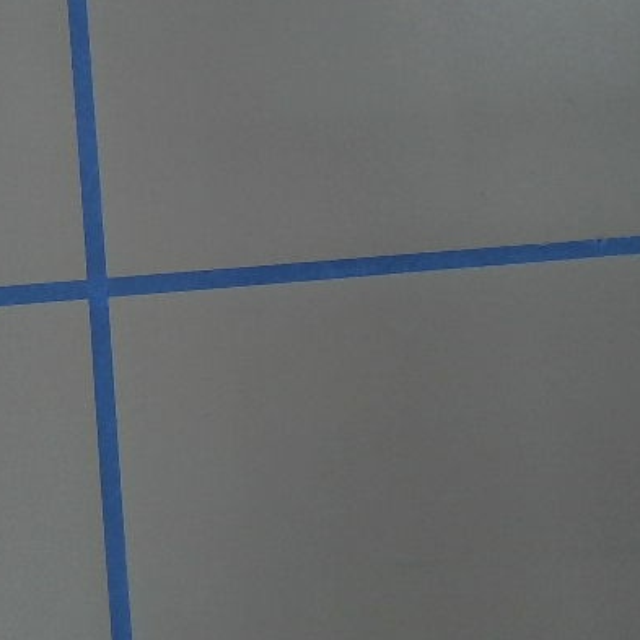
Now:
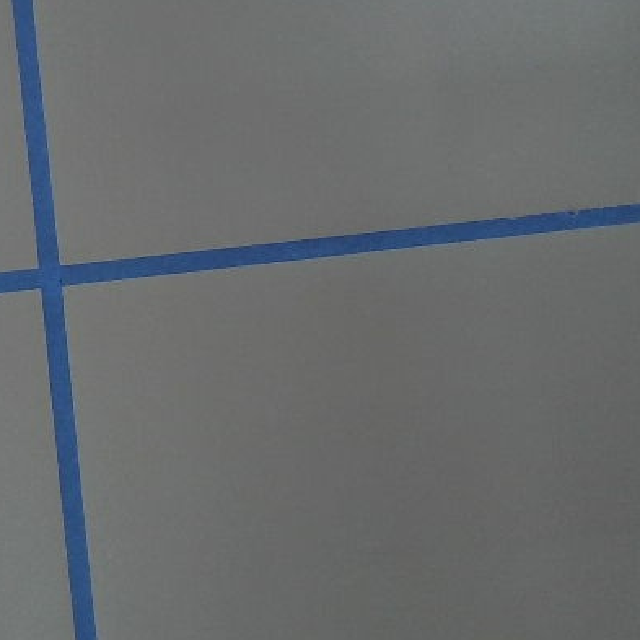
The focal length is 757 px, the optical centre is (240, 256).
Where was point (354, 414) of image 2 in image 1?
[385, 429]
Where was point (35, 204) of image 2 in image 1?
[85, 218]
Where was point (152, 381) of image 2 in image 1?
[192, 391]
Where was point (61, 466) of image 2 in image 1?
[102, 470]
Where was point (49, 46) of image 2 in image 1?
[103, 68]
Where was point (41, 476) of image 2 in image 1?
[83, 479]
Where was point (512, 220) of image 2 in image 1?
[541, 246]
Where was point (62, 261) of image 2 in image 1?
[109, 273]
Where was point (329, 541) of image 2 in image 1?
[358, 551]
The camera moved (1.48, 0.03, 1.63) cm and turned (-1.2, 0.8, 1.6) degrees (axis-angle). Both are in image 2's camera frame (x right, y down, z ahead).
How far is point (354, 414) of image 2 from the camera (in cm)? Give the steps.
In image 1: (385, 429)
Lens distortion: small
With the camera's turn undone = (385, 429) rotated by (1.2, -0.8, -1.6) degrees = (378, 408)
Parallax in x = 378 - 354 = 24 px
Pixels from centre = 378 - 240 = 138 px
Depth = (focal length · move right - pixels from centre · move ahead) / parallax = (757 · 1.48 - 138 · 1.63) / 24 = (1120.36 - 224.94) / 24 = 895.42 / 24 = 37.3 cm
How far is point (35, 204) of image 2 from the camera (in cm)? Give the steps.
In image 1: (85, 218)
Lens distortion: small
With the camera's turn undone = (85, 218) rotated by (1.2, -0.8, -1.6) degrees = (73, 206)
Parallax in x = 73 - 35 = 38 px
Pixels from centre = 73 - 240 = -167 px
Depth = (focal length · move right - pixels from centre · move ahead) / parallax = (757 · 1.48 - (-167) · 1.63) / 38 = (1120.36 - (-272.21)) / 38 = 1392.57 / 38 = 36.6 cm
